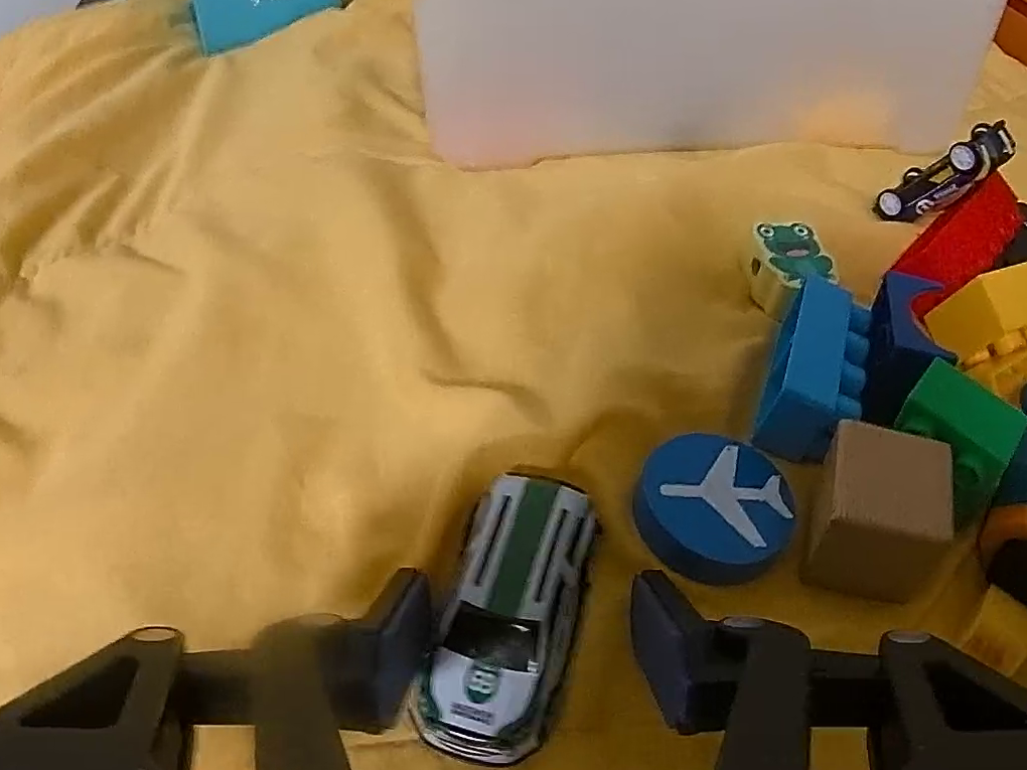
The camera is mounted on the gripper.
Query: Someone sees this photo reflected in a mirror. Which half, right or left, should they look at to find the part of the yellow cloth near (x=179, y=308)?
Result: Right.
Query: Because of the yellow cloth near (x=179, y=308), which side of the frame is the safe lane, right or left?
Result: Right.
